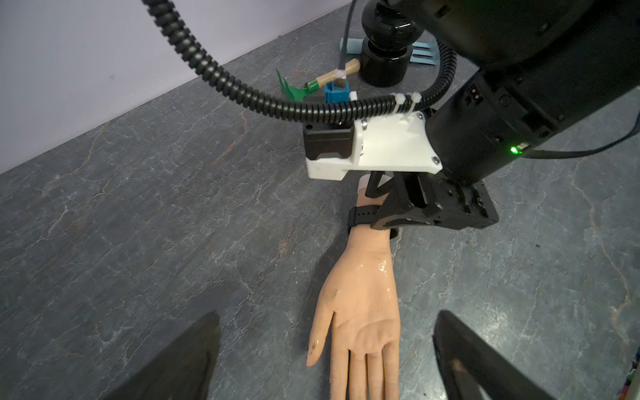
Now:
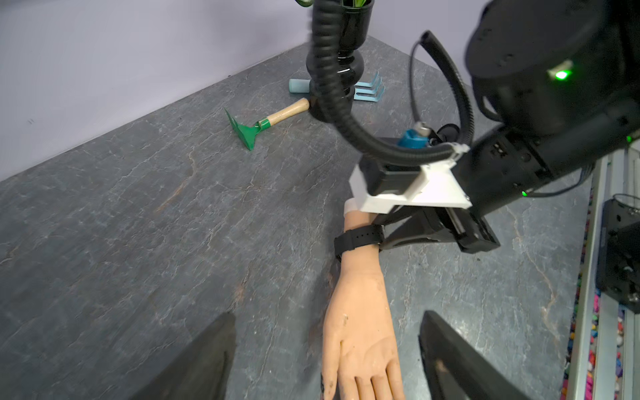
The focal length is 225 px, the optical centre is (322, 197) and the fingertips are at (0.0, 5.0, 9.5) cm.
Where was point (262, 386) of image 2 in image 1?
[301, 329]
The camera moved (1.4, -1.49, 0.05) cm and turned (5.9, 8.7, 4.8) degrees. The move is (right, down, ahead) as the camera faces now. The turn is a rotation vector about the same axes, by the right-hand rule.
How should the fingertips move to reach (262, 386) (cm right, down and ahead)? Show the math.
Same point in image 1: (301, 329)
Lens distortion: small, but non-square pixels can throw off triangulation
Estimated depth ≈ 22.9 cm
Right of the camera ≈ -6.1 cm
Down from the camera ≈ 18.1 cm
Offset = (right, down, depth) − fingertips = (-6.1, 18.1, 22.9) − (0.0, 5.0, 9.5) = (-6.1, 13.1, 13.4) cm
Between the fingers? no
